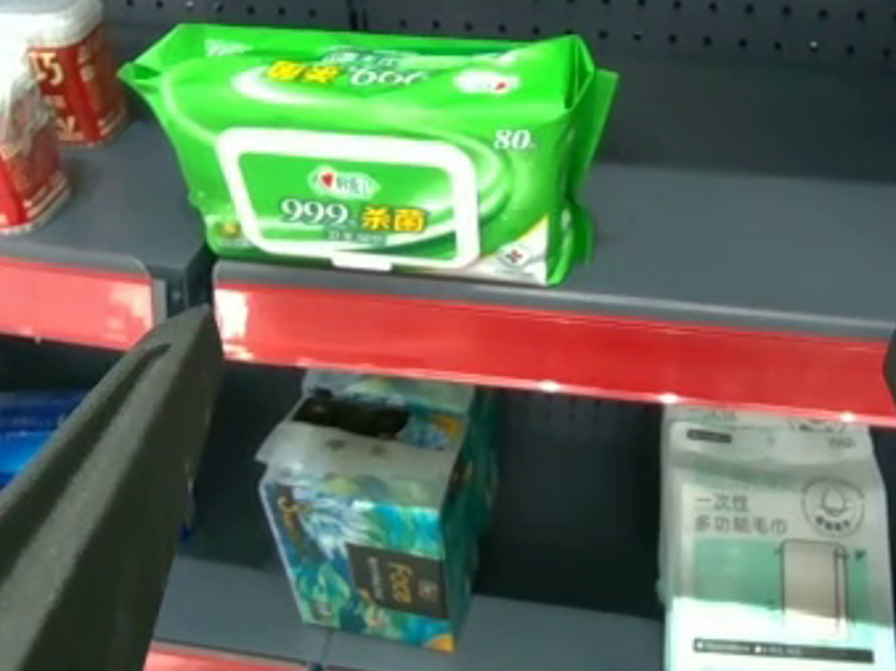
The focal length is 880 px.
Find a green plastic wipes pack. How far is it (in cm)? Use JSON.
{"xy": [385, 152], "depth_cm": 36.1}
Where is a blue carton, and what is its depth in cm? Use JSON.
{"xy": [22, 417], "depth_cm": 69.7}
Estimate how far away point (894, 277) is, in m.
0.430
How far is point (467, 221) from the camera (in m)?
0.383
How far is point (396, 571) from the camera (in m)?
0.622
